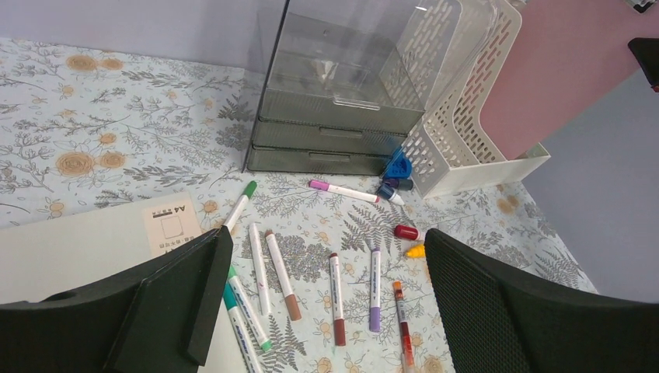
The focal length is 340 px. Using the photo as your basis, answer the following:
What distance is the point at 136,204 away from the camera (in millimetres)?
406

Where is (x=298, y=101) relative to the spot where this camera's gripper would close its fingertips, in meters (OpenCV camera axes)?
(-0.038, -0.130, 0.270)

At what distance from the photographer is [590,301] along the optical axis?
6.6cm

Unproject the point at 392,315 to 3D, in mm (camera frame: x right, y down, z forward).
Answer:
(86, 174, 463)

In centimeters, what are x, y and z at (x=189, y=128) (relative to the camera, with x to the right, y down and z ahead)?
(-22.3, -9.7, 52.3)

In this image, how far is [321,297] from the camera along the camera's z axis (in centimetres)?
44.1

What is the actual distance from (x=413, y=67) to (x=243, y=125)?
30.6 cm

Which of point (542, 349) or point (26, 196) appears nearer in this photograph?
point (542, 349)

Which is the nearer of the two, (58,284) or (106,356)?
(106,356)

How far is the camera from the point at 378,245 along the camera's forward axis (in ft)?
1.722

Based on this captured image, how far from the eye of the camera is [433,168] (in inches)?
23.34

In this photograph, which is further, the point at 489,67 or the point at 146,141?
the point at 489,67

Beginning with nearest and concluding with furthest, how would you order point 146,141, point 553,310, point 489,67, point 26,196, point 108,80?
point 553,310
point 26,196
point 146,141
point 108,80
point 489,67

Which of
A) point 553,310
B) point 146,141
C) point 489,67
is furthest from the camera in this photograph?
point 489,67

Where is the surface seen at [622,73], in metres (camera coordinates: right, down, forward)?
(0.457, -0.183, 0.518)

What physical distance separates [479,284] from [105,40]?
0.666 meters

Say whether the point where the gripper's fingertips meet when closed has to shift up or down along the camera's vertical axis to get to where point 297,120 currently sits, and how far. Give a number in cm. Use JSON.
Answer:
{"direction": "up", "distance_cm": 11.2}

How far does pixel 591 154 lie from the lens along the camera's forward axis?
0.719 meters

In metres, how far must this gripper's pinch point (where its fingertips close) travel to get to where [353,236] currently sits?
0.375

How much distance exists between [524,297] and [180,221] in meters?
0.407

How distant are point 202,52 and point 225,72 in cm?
5.2

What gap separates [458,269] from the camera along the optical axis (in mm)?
109

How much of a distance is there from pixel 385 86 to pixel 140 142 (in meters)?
0.388

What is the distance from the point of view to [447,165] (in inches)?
22.27

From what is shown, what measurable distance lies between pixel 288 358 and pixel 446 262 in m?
0.324

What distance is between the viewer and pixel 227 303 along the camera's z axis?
38.5 centimetres

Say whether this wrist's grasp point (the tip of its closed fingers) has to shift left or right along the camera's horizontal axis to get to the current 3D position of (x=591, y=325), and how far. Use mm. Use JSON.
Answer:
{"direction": "right", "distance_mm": 44}
